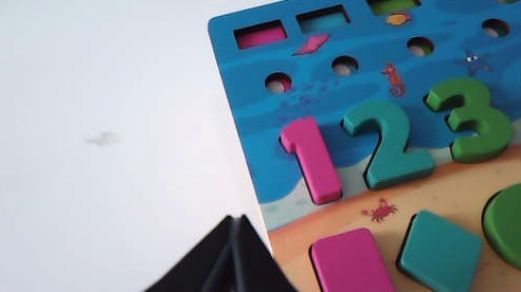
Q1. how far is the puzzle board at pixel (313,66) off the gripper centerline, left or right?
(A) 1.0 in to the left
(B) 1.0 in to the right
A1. B

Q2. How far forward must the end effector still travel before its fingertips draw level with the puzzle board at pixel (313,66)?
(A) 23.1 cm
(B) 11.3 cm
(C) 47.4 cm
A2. B

